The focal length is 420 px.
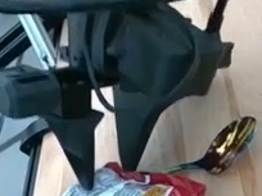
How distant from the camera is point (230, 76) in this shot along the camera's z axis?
342 millimetres

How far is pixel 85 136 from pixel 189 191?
0.08m

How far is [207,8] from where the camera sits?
42.0 centimetres

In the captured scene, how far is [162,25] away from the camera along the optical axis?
0.800ft

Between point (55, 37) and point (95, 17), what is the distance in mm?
397

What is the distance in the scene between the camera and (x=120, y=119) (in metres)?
0.33

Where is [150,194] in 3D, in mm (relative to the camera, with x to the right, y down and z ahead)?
(13, 63, 266)

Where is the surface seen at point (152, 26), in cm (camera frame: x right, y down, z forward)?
(1.1, -4.0, 24.3)

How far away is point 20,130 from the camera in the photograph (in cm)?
257.9

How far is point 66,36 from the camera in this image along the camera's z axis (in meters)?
0.63

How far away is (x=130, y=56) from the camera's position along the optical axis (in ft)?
0.82

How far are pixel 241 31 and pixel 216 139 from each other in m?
0.12

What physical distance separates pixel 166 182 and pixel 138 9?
0.11 m

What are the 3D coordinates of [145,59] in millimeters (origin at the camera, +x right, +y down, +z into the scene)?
(8, -21, 244)

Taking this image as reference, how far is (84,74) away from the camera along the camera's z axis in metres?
0.27

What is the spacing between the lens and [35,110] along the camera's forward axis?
0.24 metres
